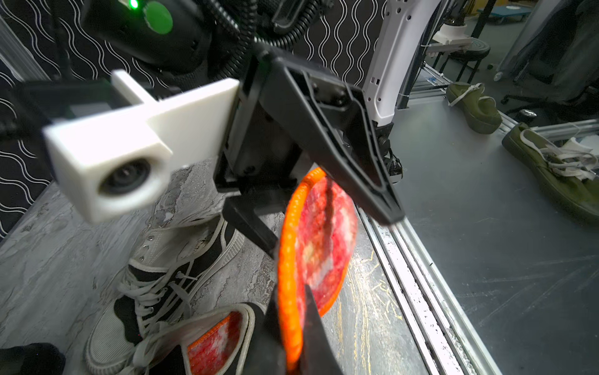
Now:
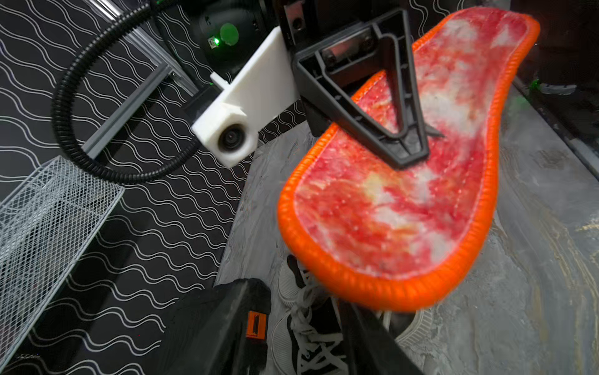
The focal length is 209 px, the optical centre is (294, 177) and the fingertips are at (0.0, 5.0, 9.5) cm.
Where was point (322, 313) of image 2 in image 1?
[165, 368]
